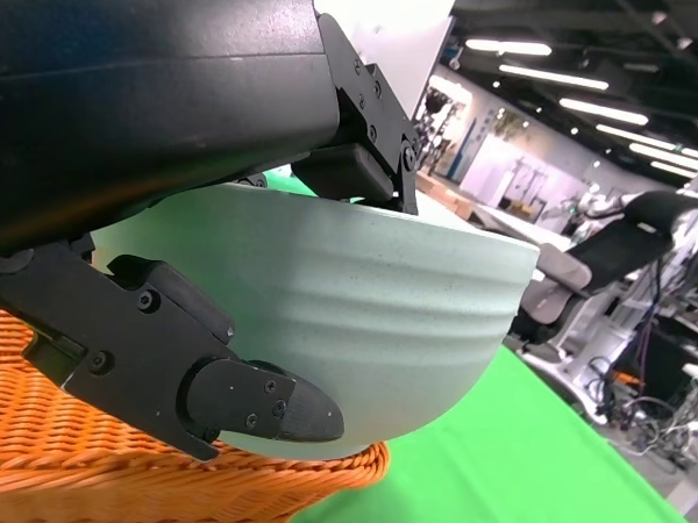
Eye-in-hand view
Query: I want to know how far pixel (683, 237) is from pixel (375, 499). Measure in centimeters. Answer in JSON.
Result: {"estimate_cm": 214}
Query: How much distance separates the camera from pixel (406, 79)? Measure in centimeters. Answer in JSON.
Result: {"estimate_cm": 123}
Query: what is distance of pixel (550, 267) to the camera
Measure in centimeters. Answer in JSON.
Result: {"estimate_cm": 175}
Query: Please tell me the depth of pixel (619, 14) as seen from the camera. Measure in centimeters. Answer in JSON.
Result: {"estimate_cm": 439}
